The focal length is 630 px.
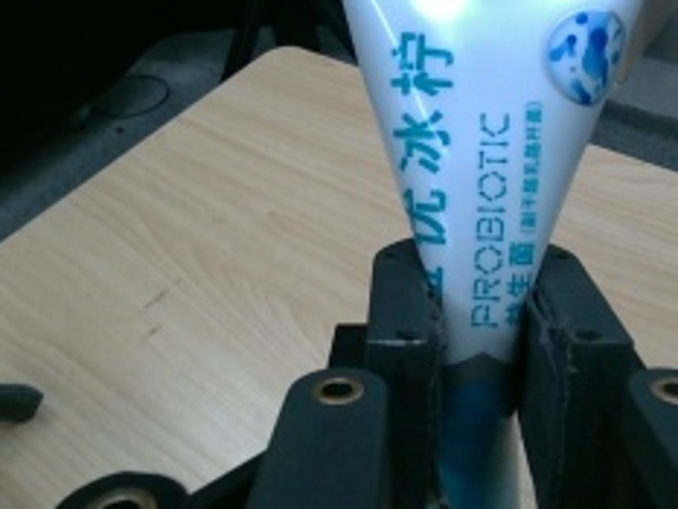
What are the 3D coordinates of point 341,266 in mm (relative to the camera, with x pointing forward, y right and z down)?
(423, 3, 8)

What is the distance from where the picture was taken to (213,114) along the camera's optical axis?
0.56 m

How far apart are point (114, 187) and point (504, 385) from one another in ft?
1.57

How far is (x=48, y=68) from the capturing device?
1359 mm

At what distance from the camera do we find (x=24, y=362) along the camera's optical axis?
419 mm

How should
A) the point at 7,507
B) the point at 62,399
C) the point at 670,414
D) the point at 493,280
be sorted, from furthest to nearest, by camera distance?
the point at 62,399, the point at 7,507, the point at 493,280, the point at 670,414

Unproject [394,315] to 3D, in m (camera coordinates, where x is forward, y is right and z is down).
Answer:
(0.081, 0.007, 0.008)

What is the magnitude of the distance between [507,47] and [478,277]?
0.099 ft

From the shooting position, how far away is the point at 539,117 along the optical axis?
0.07 metres

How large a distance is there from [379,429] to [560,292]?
34 mm

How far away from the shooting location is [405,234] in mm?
432

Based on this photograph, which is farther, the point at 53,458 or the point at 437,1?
the point at 53,458

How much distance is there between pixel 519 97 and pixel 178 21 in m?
1.60

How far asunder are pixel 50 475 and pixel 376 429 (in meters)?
0.35

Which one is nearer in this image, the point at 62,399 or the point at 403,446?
the point at 403,446

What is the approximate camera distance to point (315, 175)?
488 millimetres

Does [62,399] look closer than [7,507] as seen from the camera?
No

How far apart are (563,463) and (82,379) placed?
1.233 feet

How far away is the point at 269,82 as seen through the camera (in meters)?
0.58

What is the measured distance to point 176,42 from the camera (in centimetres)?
182.4

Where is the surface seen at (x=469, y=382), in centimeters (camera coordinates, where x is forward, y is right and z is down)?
(8.9, 1.9, 1.8)

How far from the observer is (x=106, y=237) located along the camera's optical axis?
1.583 feet

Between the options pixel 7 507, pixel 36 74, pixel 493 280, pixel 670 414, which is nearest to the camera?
pixel 670 414
